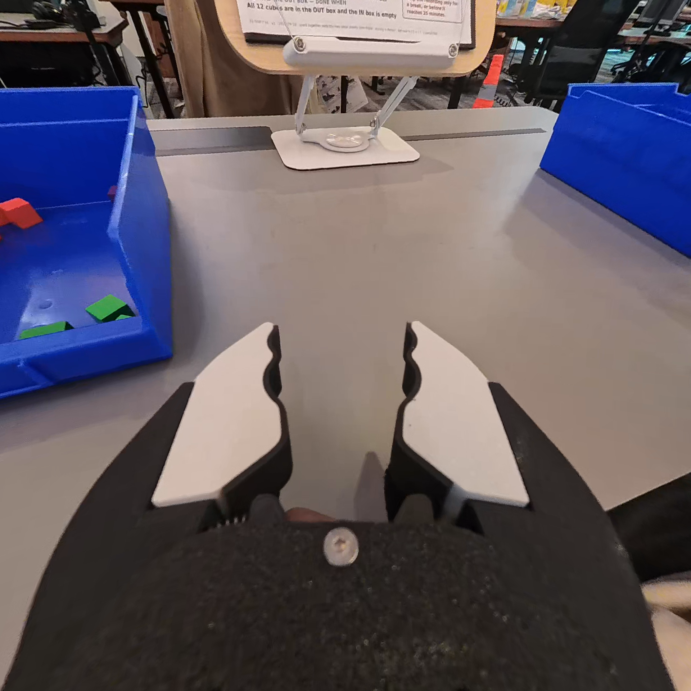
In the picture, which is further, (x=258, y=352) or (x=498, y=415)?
(x=258, y=352)

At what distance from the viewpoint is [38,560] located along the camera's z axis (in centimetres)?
14.0

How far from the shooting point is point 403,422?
0.077 metres

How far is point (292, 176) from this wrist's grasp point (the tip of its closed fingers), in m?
0.369

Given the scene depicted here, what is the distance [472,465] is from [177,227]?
1.214 feet

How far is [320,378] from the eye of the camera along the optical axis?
21.1 centimetres

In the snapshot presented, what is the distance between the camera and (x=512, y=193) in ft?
1.369

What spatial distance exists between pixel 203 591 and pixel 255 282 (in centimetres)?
25.6

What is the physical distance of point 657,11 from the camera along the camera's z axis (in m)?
2.126

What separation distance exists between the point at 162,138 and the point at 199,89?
1.145m

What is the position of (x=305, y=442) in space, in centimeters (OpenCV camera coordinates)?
(-2.5, 6.1, 18.2)

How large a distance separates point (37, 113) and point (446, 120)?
2.191 feet

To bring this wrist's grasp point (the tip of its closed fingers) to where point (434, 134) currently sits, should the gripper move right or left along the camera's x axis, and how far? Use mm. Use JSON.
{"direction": "right", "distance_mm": 173}

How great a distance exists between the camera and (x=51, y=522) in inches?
5.88

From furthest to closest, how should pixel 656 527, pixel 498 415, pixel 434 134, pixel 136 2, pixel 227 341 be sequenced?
pixel 136 2
pixel 434 134
pixel 656 527
pixel 227 341
pixel 498 415

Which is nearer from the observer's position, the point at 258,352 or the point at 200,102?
the point at 258,352

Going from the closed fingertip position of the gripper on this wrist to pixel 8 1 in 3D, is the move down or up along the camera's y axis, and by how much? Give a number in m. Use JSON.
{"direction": "up", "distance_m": 2.084}

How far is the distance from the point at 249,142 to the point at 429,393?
56.9 cm

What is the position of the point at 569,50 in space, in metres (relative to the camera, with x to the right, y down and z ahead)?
(1.602, -2.113, 2.077)

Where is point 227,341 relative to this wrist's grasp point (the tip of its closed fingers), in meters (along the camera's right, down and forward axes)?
(-0.092, 0.007, 0.085)

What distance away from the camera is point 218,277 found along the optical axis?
0.896ft

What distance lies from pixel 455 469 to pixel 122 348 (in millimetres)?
190

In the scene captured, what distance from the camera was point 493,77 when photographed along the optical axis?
1475 millimetres

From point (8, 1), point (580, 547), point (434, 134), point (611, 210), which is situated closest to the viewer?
point (580, 547)

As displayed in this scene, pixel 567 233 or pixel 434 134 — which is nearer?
pixel 567 233

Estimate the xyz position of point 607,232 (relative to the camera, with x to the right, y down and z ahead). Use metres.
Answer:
(0.325, -0.141, 0.360)

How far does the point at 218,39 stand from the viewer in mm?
1250
